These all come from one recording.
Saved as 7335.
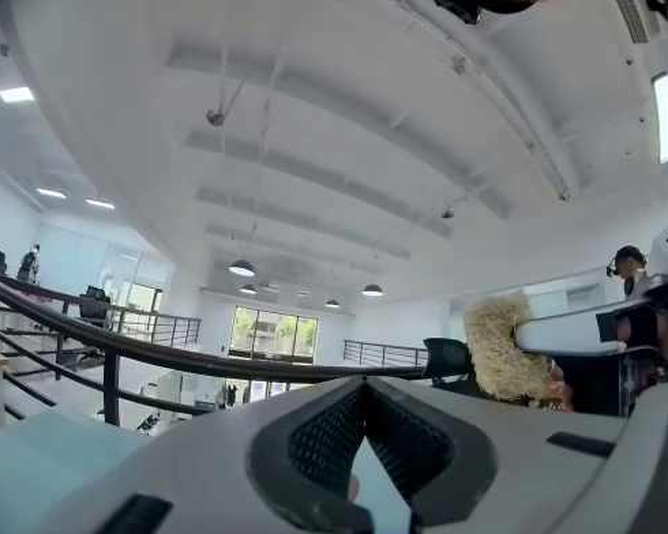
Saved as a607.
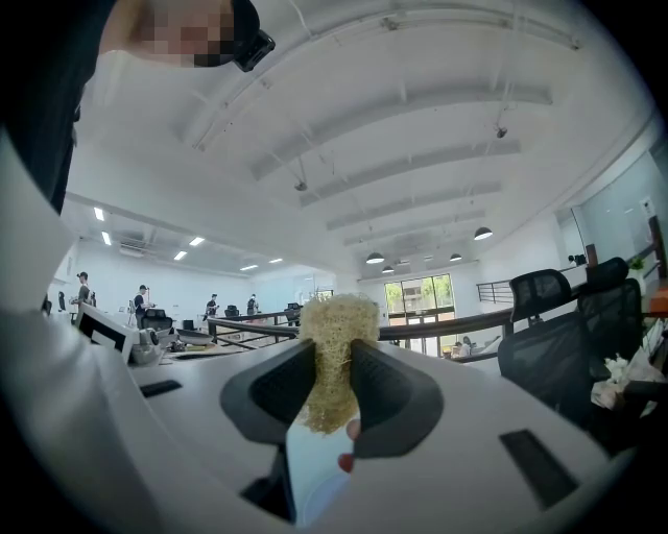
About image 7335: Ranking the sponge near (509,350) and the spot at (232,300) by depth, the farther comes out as the spot at (232,300).
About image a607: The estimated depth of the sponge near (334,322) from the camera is 0.10 m.
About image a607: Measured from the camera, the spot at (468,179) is 2.94 m away.
